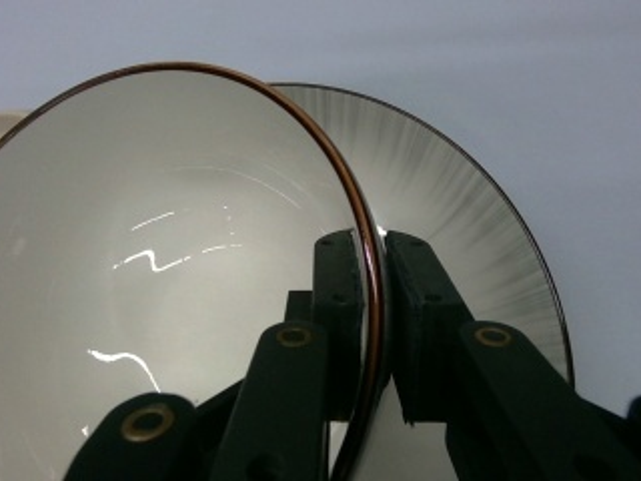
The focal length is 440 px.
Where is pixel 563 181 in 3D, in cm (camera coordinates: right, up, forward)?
(8.4, 2.0, 14.7)

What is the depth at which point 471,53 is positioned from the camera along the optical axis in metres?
0.169

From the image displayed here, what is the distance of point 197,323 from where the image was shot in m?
0.170

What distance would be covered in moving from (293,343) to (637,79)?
0.532 ft

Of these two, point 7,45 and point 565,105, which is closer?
point 565,105

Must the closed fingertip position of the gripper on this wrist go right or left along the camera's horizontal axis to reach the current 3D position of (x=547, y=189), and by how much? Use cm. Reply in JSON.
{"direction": "right", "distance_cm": 6.7}

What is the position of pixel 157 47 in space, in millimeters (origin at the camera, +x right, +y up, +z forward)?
(-77, 91, 206)

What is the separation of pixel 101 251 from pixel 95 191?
0.026m

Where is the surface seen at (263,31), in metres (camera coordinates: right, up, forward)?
(-0.025, 0.094, 0.195)

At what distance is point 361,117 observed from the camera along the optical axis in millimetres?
143

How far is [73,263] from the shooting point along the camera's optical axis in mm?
163

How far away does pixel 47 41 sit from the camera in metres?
0.223

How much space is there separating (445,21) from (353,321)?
0.494 feet

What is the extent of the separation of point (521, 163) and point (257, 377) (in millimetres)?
129

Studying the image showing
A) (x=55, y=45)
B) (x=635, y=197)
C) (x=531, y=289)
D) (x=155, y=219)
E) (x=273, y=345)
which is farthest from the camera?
(x=55, y=45)

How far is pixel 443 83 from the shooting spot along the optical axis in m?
0.168

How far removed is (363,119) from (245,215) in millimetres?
55

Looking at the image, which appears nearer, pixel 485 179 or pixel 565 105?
pixel 485 179

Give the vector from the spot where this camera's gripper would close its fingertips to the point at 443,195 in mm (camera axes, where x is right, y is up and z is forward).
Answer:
(27, 21, 23)

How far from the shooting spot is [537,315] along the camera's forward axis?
114mm

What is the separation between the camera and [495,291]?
0.128 m

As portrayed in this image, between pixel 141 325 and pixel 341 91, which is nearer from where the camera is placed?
pixel 341 91

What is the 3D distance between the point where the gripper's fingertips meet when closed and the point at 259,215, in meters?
0.060

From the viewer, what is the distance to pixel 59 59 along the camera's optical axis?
0.712ft

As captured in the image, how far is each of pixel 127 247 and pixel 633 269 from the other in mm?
176

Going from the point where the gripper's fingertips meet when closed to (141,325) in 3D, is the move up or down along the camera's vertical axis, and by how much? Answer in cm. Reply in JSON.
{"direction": "down", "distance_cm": 2.7}

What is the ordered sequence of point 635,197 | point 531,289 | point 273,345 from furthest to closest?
point 635,197
point 531,289
point 273,345
